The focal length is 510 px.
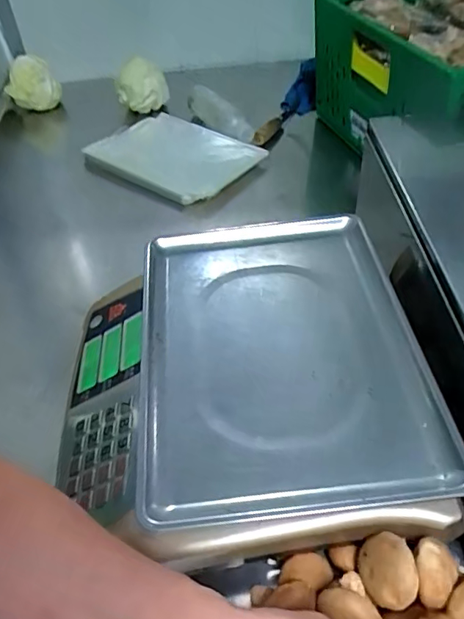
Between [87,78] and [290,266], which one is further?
[87,78]

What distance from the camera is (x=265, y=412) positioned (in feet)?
1.362

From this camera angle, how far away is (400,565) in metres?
0.347

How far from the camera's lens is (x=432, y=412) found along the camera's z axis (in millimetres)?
398

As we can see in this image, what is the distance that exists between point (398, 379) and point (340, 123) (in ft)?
1.859

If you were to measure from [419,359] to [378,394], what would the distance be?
54 millimetres

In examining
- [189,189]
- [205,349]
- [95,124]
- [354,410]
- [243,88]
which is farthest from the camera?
[95,124]

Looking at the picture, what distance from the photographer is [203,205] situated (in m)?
0.780

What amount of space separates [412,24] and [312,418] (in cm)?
56.8

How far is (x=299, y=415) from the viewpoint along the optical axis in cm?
40.8

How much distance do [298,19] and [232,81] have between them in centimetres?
15.3

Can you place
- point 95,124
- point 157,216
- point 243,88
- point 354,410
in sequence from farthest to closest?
point 157,216
point 95,124
point 243,88
point 354,410

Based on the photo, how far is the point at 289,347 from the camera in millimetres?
467

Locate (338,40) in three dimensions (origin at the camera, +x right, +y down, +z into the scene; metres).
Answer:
(0.151, -0.380, 0.745)

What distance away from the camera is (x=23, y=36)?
1037 mm

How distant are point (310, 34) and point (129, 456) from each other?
2.644 feet

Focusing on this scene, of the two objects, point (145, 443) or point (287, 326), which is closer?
point (145, 443)

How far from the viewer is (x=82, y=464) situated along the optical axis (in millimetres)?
453

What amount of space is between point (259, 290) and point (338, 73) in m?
0.463

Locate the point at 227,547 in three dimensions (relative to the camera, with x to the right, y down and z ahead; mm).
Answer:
(-4, 177, 375)

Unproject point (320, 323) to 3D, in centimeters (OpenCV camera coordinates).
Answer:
(8.3, 1.3, 48.2)

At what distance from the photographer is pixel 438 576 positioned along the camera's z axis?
0.347m
